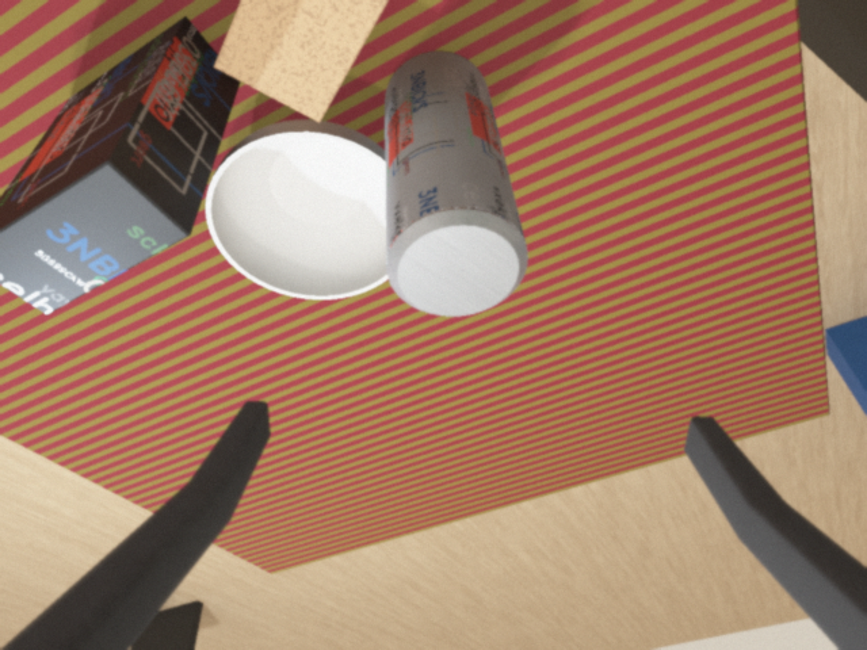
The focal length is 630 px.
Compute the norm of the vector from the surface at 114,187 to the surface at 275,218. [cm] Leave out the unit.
16

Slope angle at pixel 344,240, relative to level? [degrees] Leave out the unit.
37

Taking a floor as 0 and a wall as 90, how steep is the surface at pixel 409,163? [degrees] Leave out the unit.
90

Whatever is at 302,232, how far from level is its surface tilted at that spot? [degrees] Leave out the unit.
31

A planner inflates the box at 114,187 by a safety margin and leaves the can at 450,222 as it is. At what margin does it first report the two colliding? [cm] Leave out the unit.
7

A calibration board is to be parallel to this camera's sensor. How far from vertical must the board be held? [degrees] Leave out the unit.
43

